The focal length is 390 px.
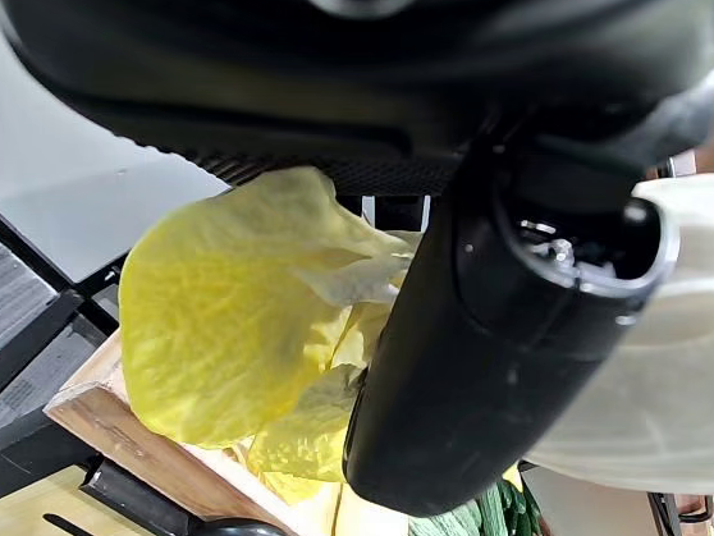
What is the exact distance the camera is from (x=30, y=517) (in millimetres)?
315

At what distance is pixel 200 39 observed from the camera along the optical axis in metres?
0.05

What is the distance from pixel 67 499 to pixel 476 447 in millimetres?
367

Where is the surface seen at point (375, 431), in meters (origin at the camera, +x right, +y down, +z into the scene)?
(0.004, 0.034, 0.080)

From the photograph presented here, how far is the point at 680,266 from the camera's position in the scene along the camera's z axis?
0.07 m

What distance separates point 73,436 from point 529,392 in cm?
31.1

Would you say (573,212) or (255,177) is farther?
(255,177)

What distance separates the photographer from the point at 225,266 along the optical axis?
0.09 m

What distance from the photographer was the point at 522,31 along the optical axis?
4.2 cm

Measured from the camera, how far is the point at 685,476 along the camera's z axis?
7.7 cm

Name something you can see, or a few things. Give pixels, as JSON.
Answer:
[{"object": "white stalk", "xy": [667, 343]}]

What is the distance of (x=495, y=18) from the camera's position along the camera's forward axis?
4.2cm

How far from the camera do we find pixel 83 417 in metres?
0.24

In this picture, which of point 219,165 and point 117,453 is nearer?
point 219,165

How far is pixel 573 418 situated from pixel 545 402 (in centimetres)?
2.8

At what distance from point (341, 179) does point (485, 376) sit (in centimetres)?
5.0

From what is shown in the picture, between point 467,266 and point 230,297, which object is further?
point 230,297

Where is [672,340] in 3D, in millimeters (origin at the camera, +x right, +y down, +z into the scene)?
(60, 14, 71)
